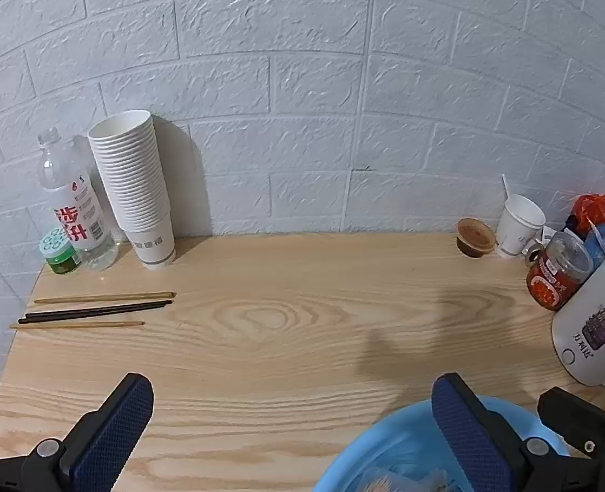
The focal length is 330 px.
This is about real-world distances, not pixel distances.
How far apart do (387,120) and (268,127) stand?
140 millimetres

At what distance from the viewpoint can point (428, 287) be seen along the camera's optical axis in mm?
413

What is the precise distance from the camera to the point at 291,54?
1.013 feet

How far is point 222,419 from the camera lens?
0.282 metres

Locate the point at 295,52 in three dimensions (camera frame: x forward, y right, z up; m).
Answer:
(0.307, -0.005, 0.203)

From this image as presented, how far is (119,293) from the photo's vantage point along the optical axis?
15.01 inches

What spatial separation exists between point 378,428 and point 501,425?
0.573ft

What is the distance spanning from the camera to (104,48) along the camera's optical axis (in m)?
0.261

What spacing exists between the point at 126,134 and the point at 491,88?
1.350ft

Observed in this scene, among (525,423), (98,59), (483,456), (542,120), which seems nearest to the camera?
(483,456)

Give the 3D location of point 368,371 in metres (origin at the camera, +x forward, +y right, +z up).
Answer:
(0.327, 0.070, -0.129)

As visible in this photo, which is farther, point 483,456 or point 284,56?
point 284,56

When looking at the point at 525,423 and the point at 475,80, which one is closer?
the point at 525,423

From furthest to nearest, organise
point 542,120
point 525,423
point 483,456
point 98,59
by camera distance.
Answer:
1. point 542,120
2. point 98,59
3. point 525,423
4. point 483,456

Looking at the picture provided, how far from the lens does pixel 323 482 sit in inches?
7.26

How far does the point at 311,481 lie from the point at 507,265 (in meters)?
0.417

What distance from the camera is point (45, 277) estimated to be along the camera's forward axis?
15.39 inches

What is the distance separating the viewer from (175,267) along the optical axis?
16.36 inches

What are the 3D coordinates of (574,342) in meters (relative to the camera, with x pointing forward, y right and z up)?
(0.320, 0.365, -0.116)

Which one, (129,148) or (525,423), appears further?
(129,148)

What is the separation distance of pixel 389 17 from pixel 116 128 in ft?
1.024

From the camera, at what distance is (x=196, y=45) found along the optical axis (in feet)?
0.926

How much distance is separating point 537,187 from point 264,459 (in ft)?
1.755
